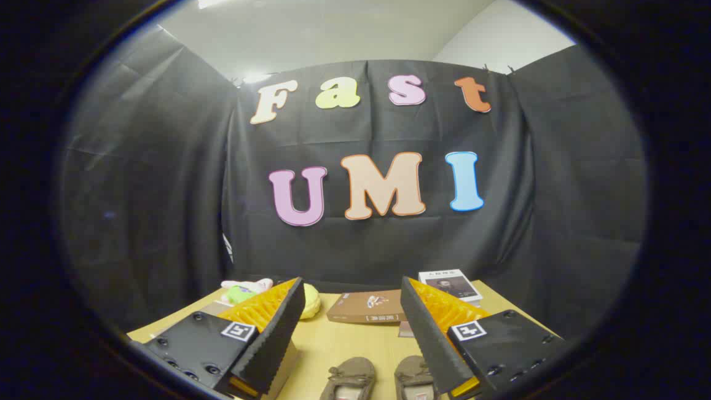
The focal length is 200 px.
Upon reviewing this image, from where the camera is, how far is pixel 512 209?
2.627ft

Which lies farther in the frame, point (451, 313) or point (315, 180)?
point (315, 180)

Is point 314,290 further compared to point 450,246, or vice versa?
point 450,246

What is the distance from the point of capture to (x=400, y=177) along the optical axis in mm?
881

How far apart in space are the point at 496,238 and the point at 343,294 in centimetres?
78.3

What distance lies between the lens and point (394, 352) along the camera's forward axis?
13.63 inches

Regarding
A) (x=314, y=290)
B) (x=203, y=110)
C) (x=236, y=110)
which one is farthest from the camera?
(x=236, y=110)

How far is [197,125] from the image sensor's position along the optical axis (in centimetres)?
74.0

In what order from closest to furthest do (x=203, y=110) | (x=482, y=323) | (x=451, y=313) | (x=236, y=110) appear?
(x=482, y=323) → (x=451, y=313) → (x=203, y=110) → (x=236, y=110)

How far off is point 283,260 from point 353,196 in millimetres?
517

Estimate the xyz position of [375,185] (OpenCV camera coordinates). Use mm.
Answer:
(87, -76, 892)

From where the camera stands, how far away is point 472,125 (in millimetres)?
844

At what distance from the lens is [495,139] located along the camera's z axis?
827 mm

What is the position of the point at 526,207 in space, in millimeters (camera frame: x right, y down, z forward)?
(894, 39, 775)

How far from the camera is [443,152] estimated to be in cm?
86.2

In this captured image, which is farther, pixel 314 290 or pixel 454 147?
pixel 454 147

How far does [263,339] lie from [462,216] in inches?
37.48

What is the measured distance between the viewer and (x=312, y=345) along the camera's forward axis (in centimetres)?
38.8

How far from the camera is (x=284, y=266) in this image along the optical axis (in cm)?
93.8

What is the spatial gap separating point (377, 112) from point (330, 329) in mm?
1038

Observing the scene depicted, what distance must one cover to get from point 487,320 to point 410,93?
1.101 meters

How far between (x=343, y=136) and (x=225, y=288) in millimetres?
917

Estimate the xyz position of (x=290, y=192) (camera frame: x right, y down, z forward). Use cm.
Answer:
(-31.3, -4.5, 93.5)
